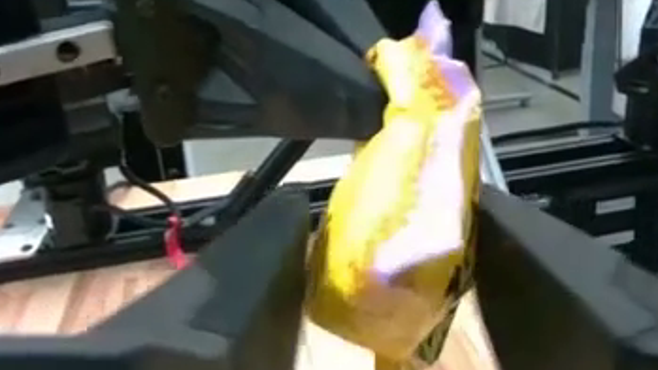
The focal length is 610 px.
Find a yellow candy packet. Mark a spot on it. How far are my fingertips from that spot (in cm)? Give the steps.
Where the fingertips would meet: at (390, 208), depth ≈ 11.0 cm
Yellow candy packet: at (389, 263), depth ≈ 9.2 cm
Ahead = object depth − fingertip depth = 9.2 − 11.0 = -1.8 cm
Right of the fingertips ≈ -0.2 cm
Down from the fingertips ≈ 0.5 cm
Total distance = √(ahead² + right² + down²) = √((-1.8)² + (-0.2)² + 0.5²) = 1.9 cm
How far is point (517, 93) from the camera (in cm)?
364.1
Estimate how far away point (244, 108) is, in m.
0.155
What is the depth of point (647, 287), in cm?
6.8
